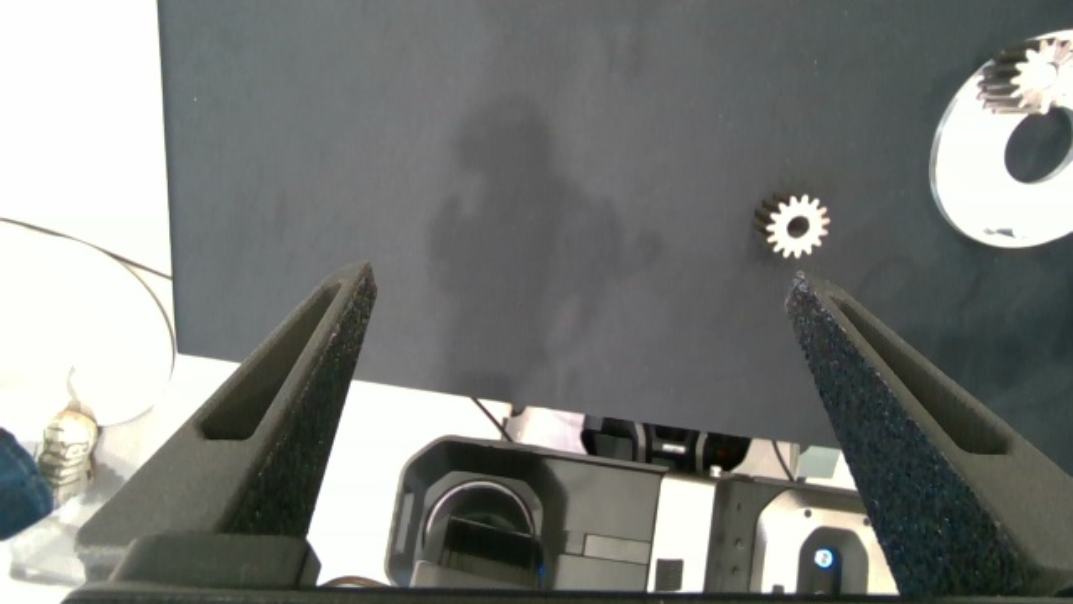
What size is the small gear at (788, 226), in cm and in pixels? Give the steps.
Actual size ≈ 4.5 cm
Edges: (757, 229), (827, 224)
Size in the image = √((827 - 757)² + (229 - 224)²) = 70 px
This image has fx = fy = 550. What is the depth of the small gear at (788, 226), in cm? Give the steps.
Distance from the camera = focal length × actual size / size in the image = 550 × 4.5 / 70 = 35.4 cm
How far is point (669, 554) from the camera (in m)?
0.490
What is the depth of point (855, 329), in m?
0.100
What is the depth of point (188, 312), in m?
0.399
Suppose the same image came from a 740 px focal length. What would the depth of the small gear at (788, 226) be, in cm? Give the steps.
Distance from the camera = focal length × actual size / size in the image = 740 × 4.5 / 70 = 47.6 cm
